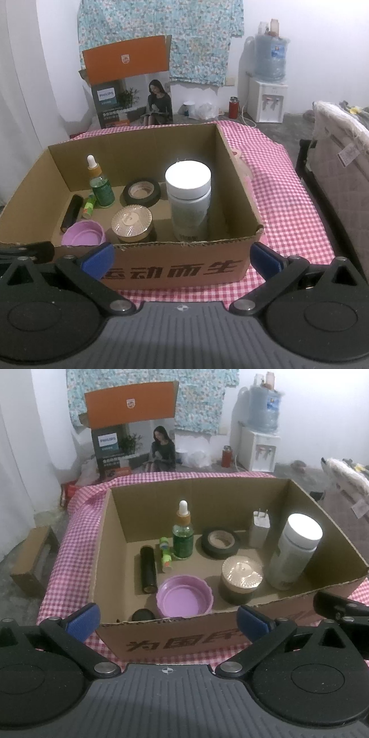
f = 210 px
[INFO] nearer of the purple lid at (x=185, y=597) and the cardboard box at (x=225, y=497): purple lid
[INFO] viewer distance to the black tape roll at (x=220, y=542) (millimetres): 359
[INFO] closest between pixel (x=232, y=621) and the black tube at (x=148, y=572): pixel (x=232, y=621)
[INFO] pixel (x=249, y=538) camera depth (millimetres): 355
[INFO] farther item, the white plug adapter at (x=260, y=528) vs pixel (x=13, y=546): pixel (x=13, y=546)
[INFO] pixel (x=331, y=570) observed depth (millimetres): 249
